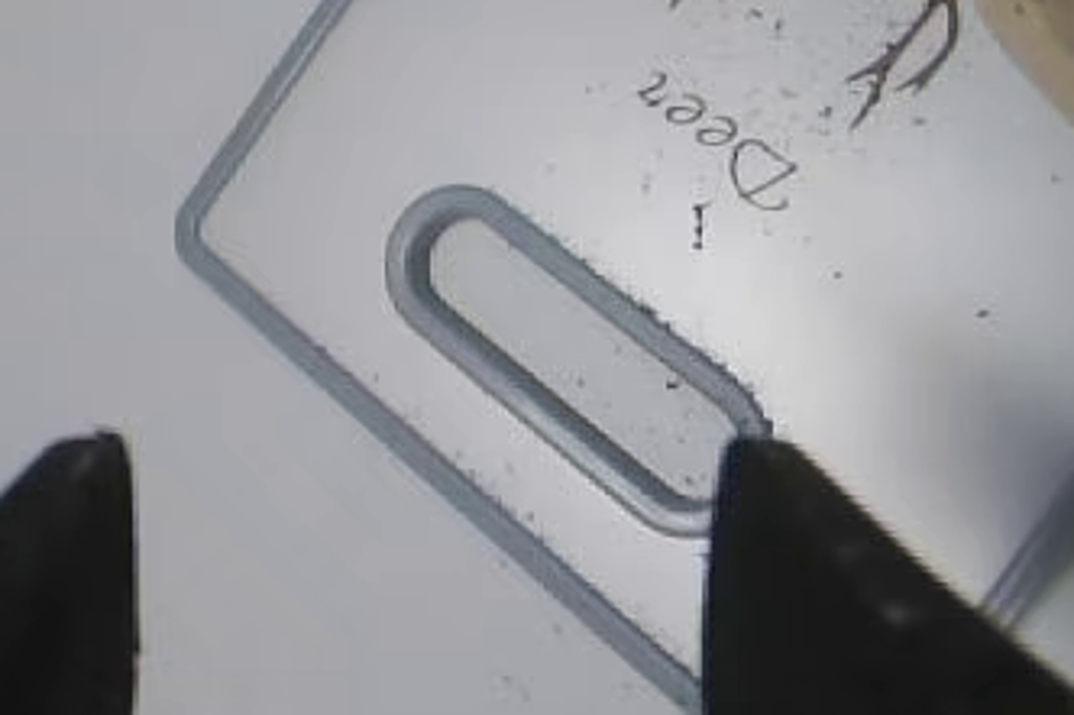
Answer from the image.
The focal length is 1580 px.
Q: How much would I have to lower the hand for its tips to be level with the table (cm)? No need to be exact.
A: About 27cm.
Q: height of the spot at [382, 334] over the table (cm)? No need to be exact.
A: About 0cm.
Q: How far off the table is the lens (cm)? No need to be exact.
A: About 38cm.
